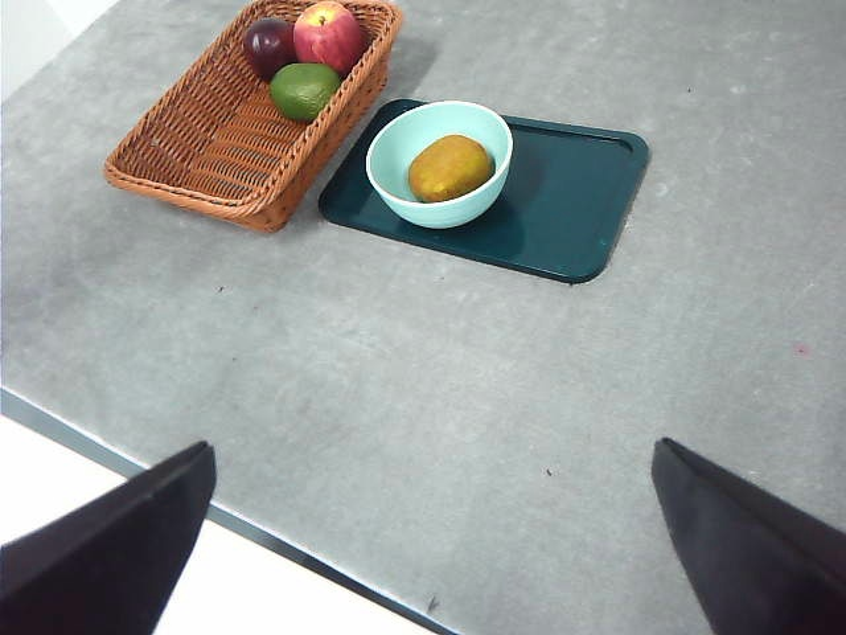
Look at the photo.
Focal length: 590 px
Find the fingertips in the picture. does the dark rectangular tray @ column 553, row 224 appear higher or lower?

The dark rectangular tray @ column 553, row 224 is higher in the picture.

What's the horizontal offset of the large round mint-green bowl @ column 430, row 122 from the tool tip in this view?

About 3 millimeters left, I think.

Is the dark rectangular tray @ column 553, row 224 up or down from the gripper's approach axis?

Move the gripper down.

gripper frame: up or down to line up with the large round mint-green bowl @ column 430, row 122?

Move the gripper up.

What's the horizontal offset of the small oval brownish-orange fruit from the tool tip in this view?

About 19 millimeters right, I think.

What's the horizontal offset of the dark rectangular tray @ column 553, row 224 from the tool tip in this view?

About 99 millimeters right, I think.

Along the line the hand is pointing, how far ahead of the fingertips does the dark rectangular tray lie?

The dark rectangular tray: 382 millimeters.

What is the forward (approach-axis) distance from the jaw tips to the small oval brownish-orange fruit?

396 millimeters from the fingertips.

